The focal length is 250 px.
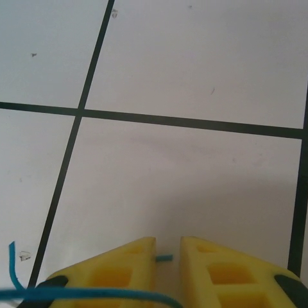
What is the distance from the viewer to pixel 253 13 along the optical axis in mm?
107

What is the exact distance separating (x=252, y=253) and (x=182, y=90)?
6.9 centimetres

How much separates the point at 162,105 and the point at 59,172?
0.187ft

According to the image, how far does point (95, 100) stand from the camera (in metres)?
0.124

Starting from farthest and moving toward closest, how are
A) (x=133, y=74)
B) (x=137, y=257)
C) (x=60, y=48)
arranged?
(x=60, y=48) > (x=133, y=74) > (x=137, y=257)

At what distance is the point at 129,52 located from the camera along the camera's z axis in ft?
0.406

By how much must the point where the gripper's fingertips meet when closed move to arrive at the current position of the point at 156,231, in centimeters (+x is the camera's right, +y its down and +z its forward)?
(-0.5, -0.5, 0.6)

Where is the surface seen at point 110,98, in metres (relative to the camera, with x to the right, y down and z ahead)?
(-0.021, -0.026, 0.121)

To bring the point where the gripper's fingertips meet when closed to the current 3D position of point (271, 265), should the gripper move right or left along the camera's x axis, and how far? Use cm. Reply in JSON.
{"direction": "right", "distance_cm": 2.5}

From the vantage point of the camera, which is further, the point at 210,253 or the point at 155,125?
the point at 155,125

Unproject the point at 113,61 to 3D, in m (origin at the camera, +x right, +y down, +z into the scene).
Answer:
(-0.020, -0.045, 0.126)

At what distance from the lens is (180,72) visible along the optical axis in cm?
11.2

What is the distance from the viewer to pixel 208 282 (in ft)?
0.196

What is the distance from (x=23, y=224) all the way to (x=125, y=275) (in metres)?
0.072

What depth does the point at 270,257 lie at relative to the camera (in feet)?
0.273

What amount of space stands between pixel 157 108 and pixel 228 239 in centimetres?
6.1

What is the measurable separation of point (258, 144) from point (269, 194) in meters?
0.019

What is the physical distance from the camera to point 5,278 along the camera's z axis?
0.380ft

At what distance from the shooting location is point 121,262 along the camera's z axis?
72mm

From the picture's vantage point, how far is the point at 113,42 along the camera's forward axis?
12.9cm

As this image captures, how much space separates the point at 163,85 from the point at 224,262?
76 millimetres

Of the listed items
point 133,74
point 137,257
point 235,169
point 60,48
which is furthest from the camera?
point 60,48

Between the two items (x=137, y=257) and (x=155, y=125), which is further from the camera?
(x=155, y=125)

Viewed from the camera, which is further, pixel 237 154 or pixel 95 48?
pixel 95 48

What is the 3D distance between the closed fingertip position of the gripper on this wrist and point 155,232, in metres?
0.009

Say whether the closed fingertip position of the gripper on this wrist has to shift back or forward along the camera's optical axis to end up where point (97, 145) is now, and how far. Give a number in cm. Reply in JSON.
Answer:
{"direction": "forward", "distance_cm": 2.4}

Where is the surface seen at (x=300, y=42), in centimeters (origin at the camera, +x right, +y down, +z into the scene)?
(5.8, -4.4, 9.7)
